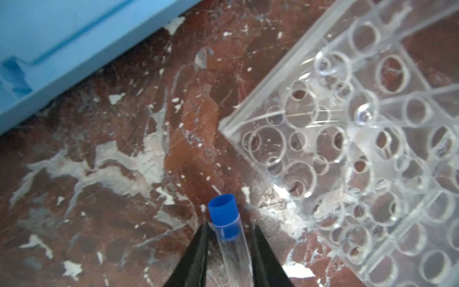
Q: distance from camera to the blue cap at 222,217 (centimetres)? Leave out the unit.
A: 9.0
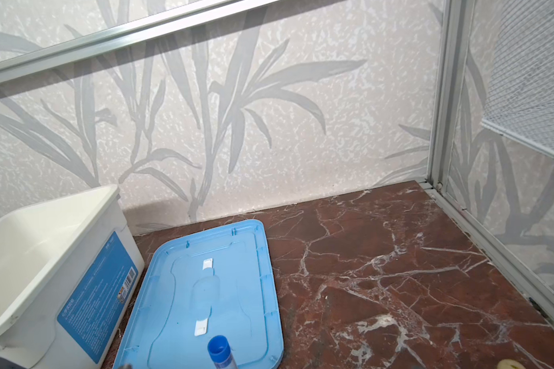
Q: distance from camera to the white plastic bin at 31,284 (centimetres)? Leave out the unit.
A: 30.5
